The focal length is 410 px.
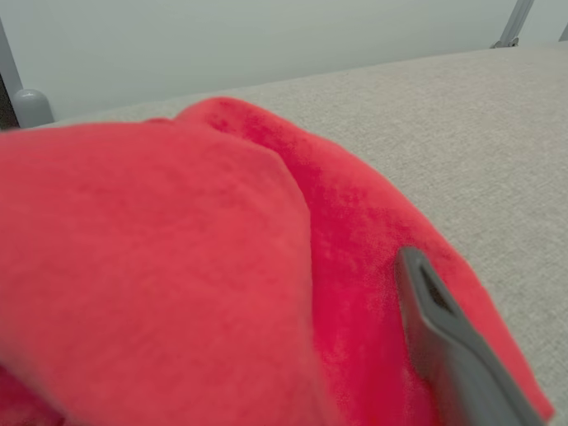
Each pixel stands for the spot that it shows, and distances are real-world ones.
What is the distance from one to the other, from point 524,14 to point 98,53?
998 millimetres

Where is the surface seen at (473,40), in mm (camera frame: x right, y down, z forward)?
(462, -422, 960)

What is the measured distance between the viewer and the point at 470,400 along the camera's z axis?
6.1cm

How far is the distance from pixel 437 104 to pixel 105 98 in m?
0.465

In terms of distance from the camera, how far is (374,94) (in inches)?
13.32

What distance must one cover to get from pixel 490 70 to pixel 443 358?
1.364ft

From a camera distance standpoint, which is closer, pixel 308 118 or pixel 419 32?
pixel 308 118

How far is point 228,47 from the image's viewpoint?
0.642 meters

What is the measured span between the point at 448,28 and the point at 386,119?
742 mm

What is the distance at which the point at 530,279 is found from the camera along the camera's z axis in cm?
18.8

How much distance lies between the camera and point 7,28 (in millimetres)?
480

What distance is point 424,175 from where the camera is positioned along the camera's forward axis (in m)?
0.245

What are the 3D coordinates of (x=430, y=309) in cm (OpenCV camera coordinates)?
(3.0, 2.0, 8.0)

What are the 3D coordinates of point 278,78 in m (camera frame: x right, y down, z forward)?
(-0.009, -0.238, 0.730)

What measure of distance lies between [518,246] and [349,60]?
658 millimetres

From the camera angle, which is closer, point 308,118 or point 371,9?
point 308,118

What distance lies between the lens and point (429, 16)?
828 mm

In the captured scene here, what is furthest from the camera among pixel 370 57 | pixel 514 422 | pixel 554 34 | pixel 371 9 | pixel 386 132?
pixel 554 34

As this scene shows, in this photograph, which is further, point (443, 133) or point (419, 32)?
point (419, 32)

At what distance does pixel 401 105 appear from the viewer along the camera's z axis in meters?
0.320

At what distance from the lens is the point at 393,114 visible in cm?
30.7

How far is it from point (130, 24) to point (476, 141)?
46.9 cm

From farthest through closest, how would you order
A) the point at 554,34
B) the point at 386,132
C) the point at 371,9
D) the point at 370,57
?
the point at 554,34 → the point at 370,57 → the point at 371,9 → the point at 386,132
